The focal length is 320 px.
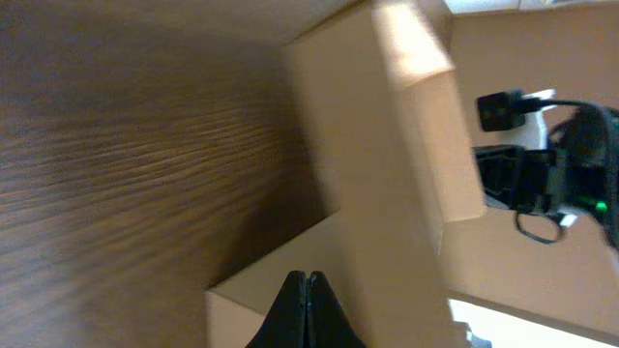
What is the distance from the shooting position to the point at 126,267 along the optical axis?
0.135 meters

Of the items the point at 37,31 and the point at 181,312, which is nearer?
the point at 37,31

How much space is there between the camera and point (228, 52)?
16.7 cm

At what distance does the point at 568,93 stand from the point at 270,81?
775 millimetres

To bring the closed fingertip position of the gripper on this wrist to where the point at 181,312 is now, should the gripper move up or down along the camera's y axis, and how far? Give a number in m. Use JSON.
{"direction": "down", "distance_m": 0.039}

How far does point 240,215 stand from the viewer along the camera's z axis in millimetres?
193

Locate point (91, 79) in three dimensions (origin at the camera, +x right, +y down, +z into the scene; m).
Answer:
(-0.080, -0.035, 0.113)

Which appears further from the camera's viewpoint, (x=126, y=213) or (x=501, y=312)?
(x=501, y=312)

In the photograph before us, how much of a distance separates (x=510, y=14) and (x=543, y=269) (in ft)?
1.965

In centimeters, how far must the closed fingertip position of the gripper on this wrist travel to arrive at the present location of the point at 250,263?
12.3

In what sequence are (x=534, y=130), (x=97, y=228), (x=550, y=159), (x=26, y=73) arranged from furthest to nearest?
(x=534, y=130) → (x=550, y=159) → (x=97, y=228) → (x=26, y=73)

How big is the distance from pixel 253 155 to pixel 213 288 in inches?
3.24

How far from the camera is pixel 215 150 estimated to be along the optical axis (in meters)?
0.169

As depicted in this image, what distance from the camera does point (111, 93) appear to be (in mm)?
120

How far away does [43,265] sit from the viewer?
0.108 metres

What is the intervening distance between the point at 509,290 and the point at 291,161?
805 millimetres

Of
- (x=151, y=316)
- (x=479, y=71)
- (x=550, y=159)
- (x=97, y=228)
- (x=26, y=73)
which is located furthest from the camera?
(x=479, y=71)

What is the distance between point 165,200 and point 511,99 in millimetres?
352

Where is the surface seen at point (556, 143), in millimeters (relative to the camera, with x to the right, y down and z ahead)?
(279, -36, 353)

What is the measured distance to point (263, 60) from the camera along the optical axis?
0.629 feet

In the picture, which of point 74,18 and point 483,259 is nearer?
point 74,18

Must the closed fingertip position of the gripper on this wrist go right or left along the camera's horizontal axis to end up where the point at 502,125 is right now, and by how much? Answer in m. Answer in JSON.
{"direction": "right", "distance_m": 0.214}

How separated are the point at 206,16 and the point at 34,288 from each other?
132mm

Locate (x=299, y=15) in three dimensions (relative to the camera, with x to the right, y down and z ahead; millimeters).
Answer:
(-8, -110, 217)

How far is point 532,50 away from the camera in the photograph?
0.705m

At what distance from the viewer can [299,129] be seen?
23.7cm

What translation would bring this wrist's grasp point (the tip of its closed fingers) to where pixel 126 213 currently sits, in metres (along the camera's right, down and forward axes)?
(-0.077, -0.018, 0.036)
